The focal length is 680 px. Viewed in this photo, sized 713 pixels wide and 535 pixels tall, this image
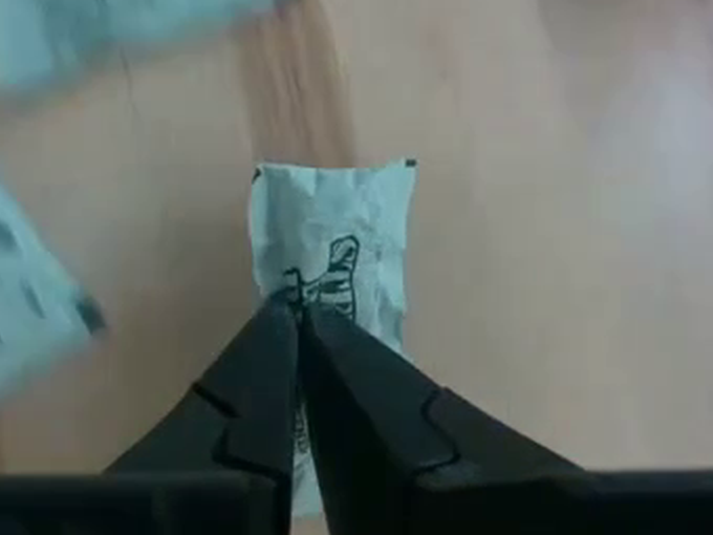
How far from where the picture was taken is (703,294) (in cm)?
14.9

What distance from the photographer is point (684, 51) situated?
0.15 m

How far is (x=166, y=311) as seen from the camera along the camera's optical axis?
0.12m

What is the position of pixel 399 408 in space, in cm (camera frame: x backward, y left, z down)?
(-7.5, -0.4, 1.5)

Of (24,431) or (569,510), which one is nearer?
(569,510)

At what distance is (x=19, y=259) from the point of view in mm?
109

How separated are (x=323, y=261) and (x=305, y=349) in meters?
0.02

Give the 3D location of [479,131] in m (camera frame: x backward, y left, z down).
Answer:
(-0.137, -0.023, -0.027)

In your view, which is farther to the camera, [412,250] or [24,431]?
[412,250]

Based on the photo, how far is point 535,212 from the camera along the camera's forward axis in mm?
139

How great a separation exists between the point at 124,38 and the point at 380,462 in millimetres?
87

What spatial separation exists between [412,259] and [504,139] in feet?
0.10

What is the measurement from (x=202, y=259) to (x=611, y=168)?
0.08m

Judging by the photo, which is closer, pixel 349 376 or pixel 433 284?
pixel 349 376

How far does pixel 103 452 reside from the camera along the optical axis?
0.11 metres

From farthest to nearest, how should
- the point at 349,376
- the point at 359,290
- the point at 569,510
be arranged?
the point at 359,290 > the point at 349,376 > the point at 569,510

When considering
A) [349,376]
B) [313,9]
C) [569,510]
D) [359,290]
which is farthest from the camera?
[313,9]

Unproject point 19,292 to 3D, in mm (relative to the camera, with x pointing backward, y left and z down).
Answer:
(-109, 57, 4)

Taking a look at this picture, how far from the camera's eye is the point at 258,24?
126 millimetres

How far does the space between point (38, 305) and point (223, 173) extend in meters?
0.04

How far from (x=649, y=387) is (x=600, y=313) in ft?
0.06

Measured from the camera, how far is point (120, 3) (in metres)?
0.12

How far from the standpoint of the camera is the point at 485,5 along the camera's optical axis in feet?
0.46
